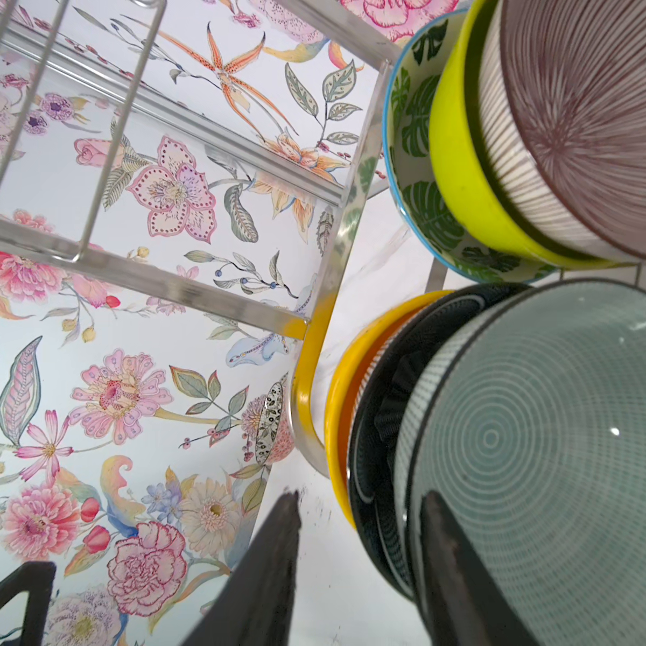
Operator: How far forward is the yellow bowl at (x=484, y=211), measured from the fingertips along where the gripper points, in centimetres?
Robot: The yellow bowl at (x=484, y=211): 7.2 centimetres.
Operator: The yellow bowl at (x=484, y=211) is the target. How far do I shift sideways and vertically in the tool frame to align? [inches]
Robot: Move 2.0 inches to the right and 2.2 inches up.
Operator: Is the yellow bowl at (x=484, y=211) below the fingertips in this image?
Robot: No.
